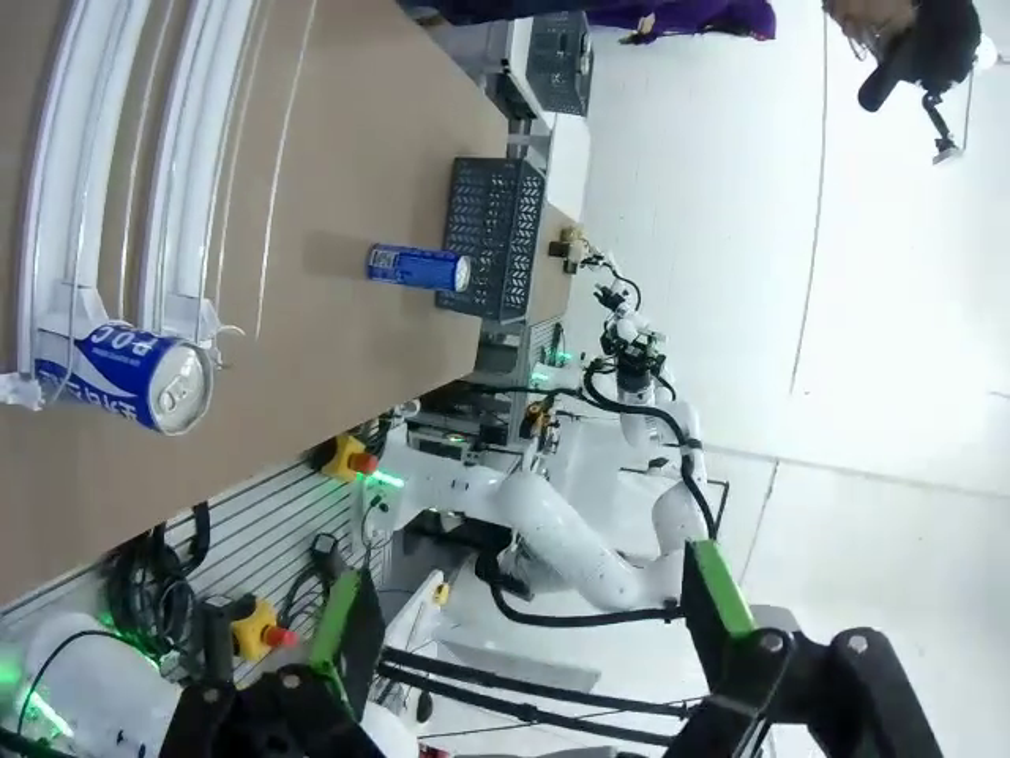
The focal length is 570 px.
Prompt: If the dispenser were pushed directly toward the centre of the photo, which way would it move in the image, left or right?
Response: right

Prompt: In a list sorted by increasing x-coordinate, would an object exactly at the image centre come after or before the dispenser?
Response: after

